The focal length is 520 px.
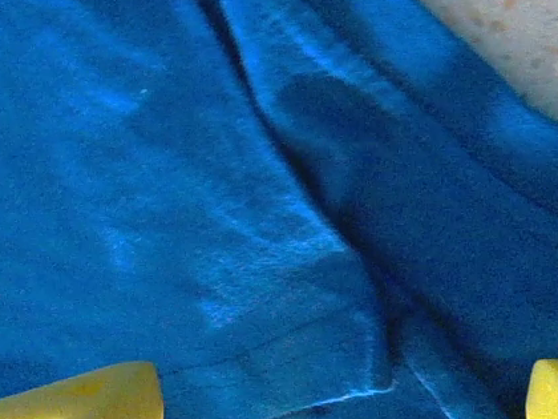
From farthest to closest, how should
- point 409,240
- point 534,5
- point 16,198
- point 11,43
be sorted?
point 16,198
point 11,43
point 409,240
point 534,5

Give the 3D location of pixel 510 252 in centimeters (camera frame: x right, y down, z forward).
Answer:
(5.1, 0.9, 10.9)

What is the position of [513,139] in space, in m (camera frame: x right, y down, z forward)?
(0.048, -0.014, 0.102)

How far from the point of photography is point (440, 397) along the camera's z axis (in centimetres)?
11.4

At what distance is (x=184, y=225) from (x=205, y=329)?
2.9 cm

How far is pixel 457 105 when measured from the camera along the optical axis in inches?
4.09

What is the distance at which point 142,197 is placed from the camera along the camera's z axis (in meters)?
0.139

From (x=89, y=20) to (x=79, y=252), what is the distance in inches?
2.54

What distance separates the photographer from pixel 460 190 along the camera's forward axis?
0.109 meters

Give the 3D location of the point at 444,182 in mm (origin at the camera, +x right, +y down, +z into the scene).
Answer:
(36, -6, 110)

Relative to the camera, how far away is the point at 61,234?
0.156 meters

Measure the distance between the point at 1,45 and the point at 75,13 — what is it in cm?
2.6

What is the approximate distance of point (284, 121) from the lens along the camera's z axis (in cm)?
11.4

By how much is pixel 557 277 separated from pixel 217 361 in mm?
88

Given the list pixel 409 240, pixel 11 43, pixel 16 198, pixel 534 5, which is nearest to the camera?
pixel 534 5

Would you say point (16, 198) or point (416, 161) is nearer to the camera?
point (416, 161)

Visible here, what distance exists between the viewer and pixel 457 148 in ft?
0.348

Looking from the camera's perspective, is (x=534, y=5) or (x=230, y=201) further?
(x=230, y=201)

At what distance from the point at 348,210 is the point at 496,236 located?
33 millimetres

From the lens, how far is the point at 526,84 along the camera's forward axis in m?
0.100

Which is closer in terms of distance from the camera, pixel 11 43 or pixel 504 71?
pixel 504 71

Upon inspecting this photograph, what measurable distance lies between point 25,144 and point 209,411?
3.48 inches

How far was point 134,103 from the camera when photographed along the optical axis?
13.1 cm
